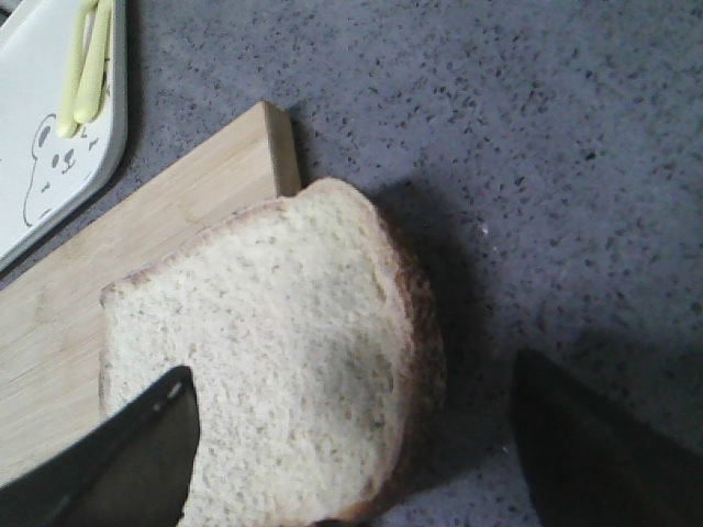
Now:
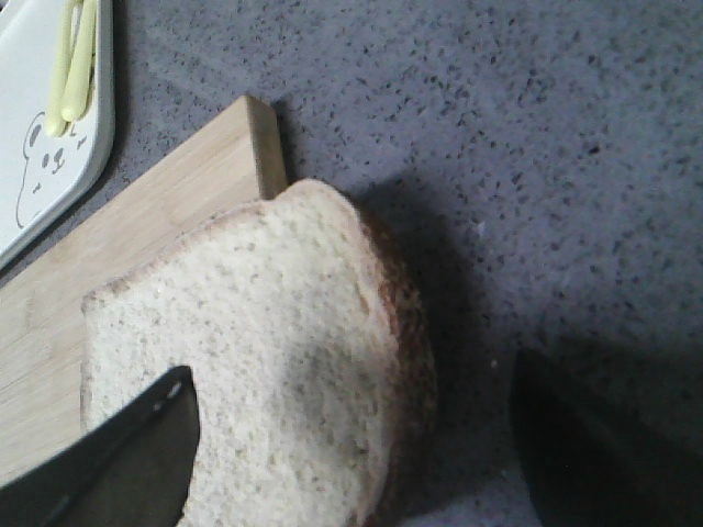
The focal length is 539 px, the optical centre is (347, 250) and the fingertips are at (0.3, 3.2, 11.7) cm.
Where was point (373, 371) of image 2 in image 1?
[389, 352]
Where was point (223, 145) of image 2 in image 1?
[239, 148]
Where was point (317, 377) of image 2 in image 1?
[336, 358]
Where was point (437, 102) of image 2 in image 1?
[446, 111]
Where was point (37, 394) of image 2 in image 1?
[47, 386]
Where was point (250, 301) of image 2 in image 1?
[271, 290]
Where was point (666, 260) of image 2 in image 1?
[654, 255]
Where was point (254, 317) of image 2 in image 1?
[275, 305]
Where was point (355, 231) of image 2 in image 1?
[373, 225]
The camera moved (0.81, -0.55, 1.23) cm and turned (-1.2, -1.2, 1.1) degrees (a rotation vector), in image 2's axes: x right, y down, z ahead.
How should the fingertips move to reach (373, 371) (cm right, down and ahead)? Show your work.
In image 1: (389, 352)
Lens distortion: small
Without the rotation = (389, 352) rotated by (1.2, 1.2, -1.1) degrees = (402, 340)
Disparity in y = 340 - 371 = -31 px
Pixels from centre = 340 - 250 = 90 px
Depth = (focal length * move down - pixels from centre * move ahead) / disparity = (539 * (-0.55) - 90 * 1.23) / (-31) = (-296.45 - 110.7) / (-31) = -407.15 / (-31) = 13.1 cm
Right of the camera = (x - centre x) * depth / focal length = (373 - 347) * 13.1 / 539 = 0.6 cm
Down from the camera = (y - centre y) * depth / focal length = (371 - 250) * 13.1 / 539 = 2.9 cm
From the fingertips = (right, down, depth) - fingertips = (0.6, 2.9, 13.1) - (0.3, 3.2, 11.7) = (0.3, -0.3, 1.4) cm
Between the fingers? maybe
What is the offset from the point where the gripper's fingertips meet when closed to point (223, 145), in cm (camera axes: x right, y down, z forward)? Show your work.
In image 1: (239, 148)
Lens distortion: small
Without the rotation = (239, 148) rotated by (1.2, 1.2, -1.1) degrees = (248, 139)
Disparity in x = 248 - 223 = 25 px
Pixels from centre = 248 - 347 = -99 px
Depth = (focal length * move right - pixels from centre * move ahead) / disparity = (539 * 0.81 - (-99) * 1.23) / 25 = (436.59 - (-121.77)) / 25 = 558.36 / 25 = 22.3 cm
Right of the camera = (x - centre x) * depth / focal length = (223 - 347) * 22.3 / 539 = -5.1 cm
Down from the camera = (y - centre y) * depth / focal length = (145 - 250) * 22.3 / 539 = -4.3 cm
From the fingertips = (right, down, depth) - fingertips = (-5.1, -4.3, 22.3) - (0.3, 3.2, 11.7) = (-5.4, -7.5, 10.6) cm
Between the fingers? no
